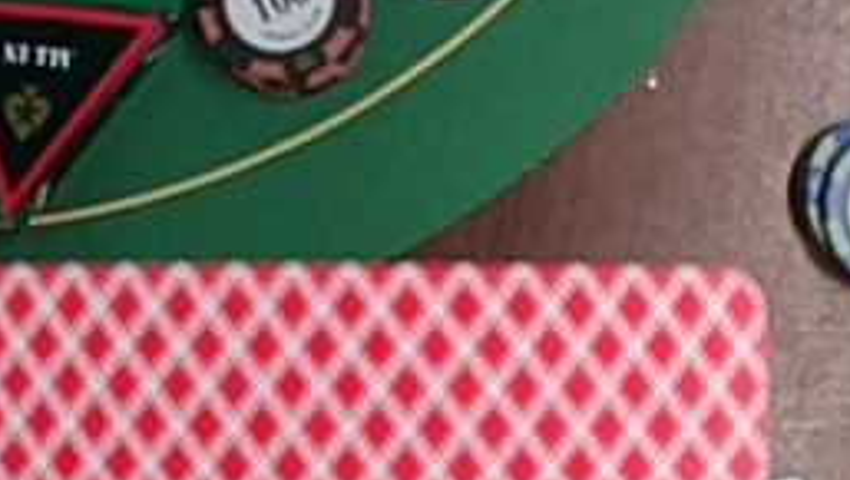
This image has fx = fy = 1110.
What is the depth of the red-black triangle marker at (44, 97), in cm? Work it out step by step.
Real span ~ 5.0 cm
Endpoints: (36, 206), (52, 7)
Apparent span = sqrt((52 - 36)**2 + (206 - 7)**2) = 200 px
Distance = focal length * real span / apparent span = 1110 * 5.0 / 200 = 27.8 cm
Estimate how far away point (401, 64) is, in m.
0.270
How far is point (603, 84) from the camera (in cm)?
26.5
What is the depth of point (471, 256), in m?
0.269
